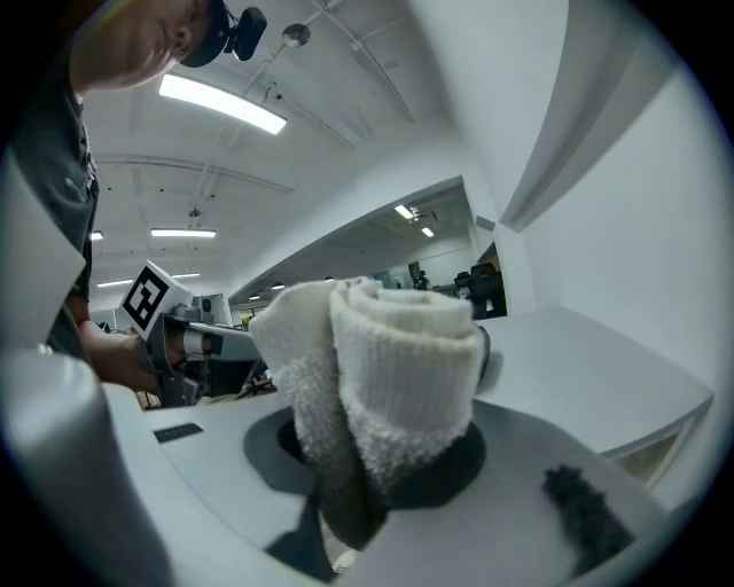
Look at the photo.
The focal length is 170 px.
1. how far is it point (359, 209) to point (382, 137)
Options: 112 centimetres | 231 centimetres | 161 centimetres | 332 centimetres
112 centimetres
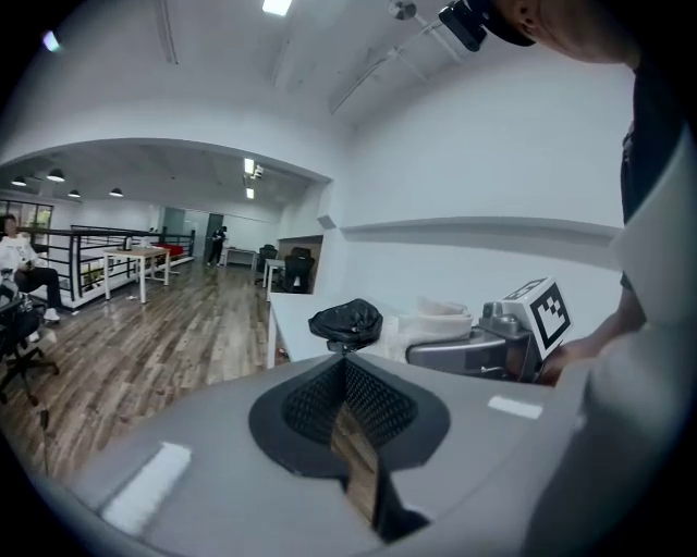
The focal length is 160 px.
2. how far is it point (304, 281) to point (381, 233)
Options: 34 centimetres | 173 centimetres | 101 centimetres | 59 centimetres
173 centimetres
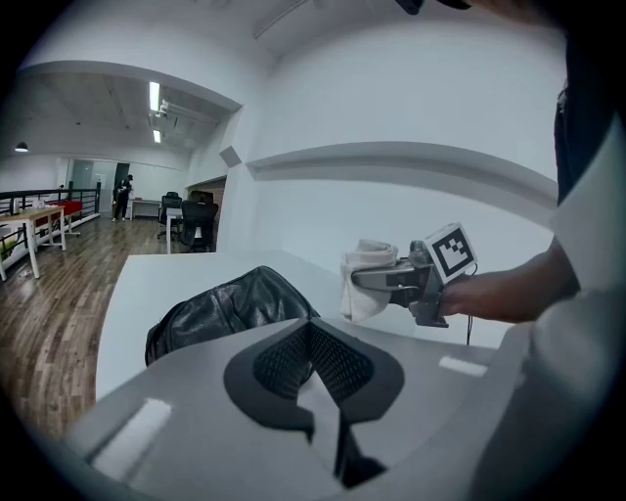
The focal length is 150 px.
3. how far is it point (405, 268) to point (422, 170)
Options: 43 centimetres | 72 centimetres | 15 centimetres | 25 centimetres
72 centimetres
